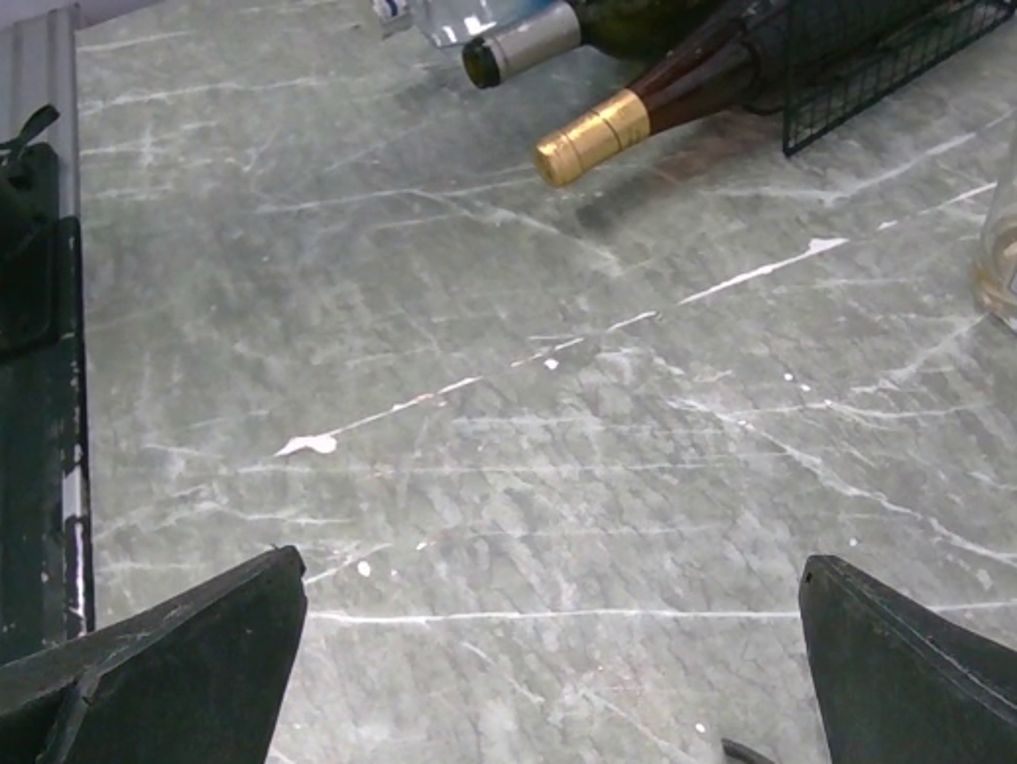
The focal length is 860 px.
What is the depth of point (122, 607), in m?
0.414
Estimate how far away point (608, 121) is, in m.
0.466
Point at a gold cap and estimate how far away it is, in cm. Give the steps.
Pixel: (614, 127)
Endpoints: (539, 171), (645, 107)
Size in pixels = sqrt((645 - 539)**2 + (171 - 107)**2) = 124 px
Real size ~ 6.9 cm
Distance = focal length * real size / size in pixels = 860 * 6.9 / 124 = 47.9 cm
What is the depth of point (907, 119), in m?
0.509
